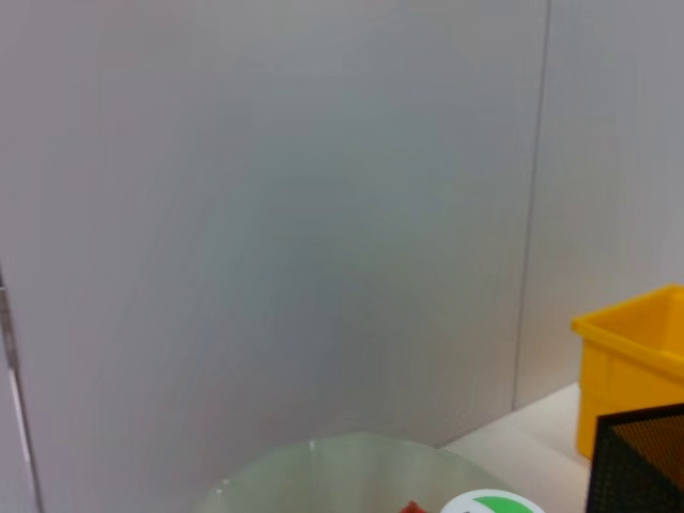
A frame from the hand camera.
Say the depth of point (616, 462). 375 millimeters
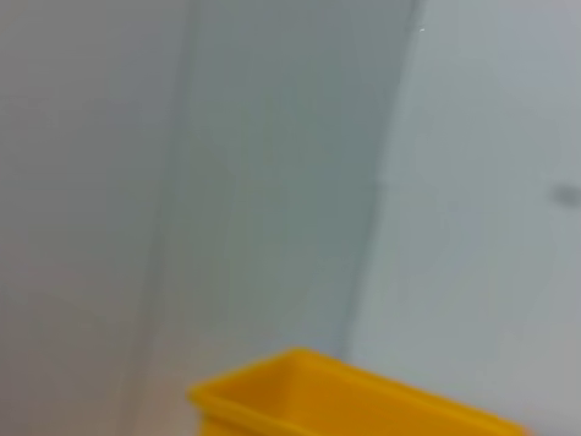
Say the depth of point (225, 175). 559 millimeters
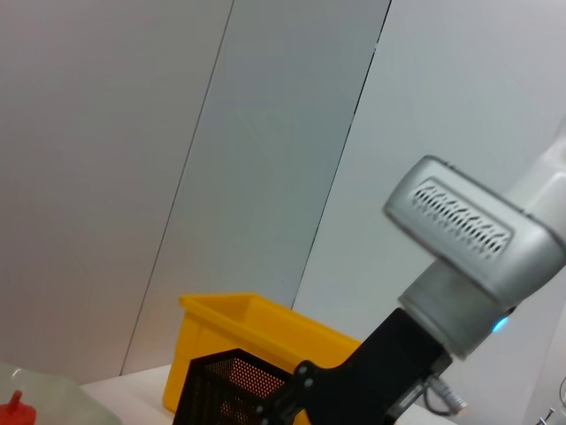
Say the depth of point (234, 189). 691 millimeters
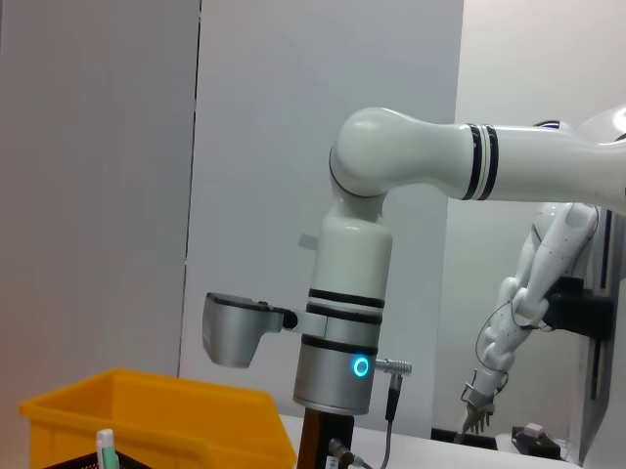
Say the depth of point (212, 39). 927 millimeters
